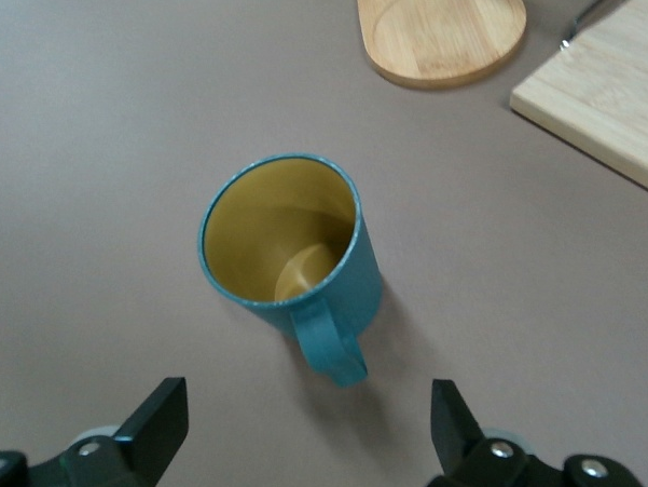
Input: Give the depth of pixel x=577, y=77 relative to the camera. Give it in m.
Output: 0.291
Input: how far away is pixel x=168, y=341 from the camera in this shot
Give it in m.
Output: 0.296
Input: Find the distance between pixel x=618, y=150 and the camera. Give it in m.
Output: 0.260
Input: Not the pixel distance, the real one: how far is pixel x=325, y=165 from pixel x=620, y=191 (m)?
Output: 0.198
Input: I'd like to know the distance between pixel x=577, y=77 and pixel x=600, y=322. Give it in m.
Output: 0.176
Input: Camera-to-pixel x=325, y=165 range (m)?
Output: 0.207
